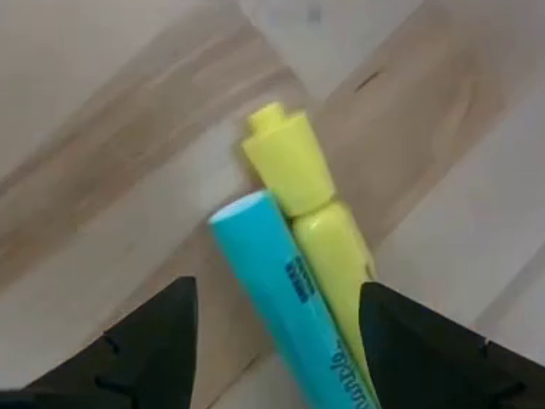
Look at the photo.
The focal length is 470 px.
What is the distance between the teal marker near [281, 302] and the yellow marker near [317, 223], measured point to point?
Options: 2.1 cm | 1.0 cm | 0.3 cm | 0.5 cm
Answer:
2.1 cm
For this image, is the teal marker near [281, 302] less than 20 cm away from the camera?
Options: Yes | No
Answer:
Yes
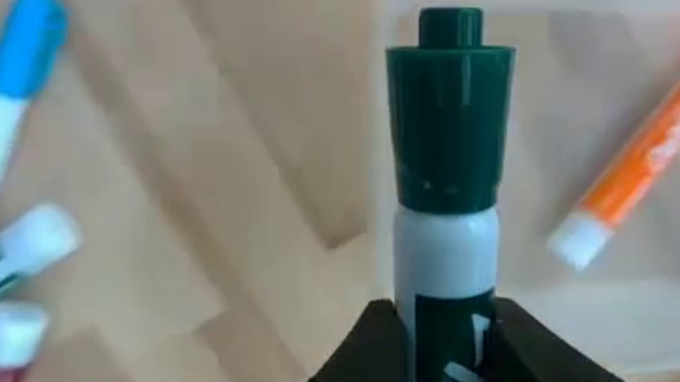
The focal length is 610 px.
What is the distance between point [635, 381] and the green-capped marker near [449, 83], measured point to point?
Options: 22.6 cm | 53.3 cm | 34.7 cm
Answer:
22.6 cm
For this image, is the orange marker near [660, 140] less than 30 cm away from the camera?
Options: Yes | No
Answer:
Yes
